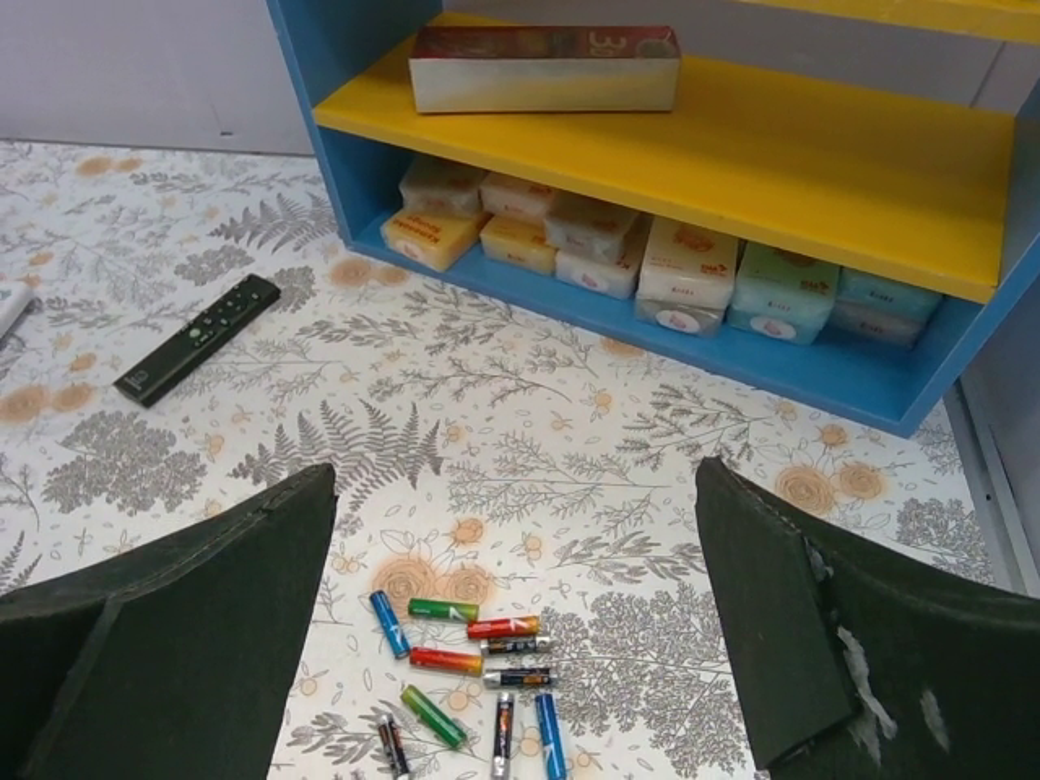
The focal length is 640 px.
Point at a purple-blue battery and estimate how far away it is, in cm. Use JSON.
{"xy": [395, 634], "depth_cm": 38.2}
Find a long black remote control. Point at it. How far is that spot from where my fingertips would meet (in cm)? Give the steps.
Where the fingertips would meet: pixel (514, 479), depth ≈ 14.9 cm
Long black remote control: pixel (182, 353), depth ≈ 52.3 cm
Forward = object depth − fingertip depth = 52.3 − 14.9 = 37.4 cm
Right of the fingertips ≈ -27.7 cm
Down from the fingertips ≈ -5.5 cm
Straight-line distance = √(forward² + right² + down²) = √(37.4² + (-27.7)² + (-5.5)²) = 46.9 cm
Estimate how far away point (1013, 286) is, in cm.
34.7
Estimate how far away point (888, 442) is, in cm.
46.0
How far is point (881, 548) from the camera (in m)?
0.10
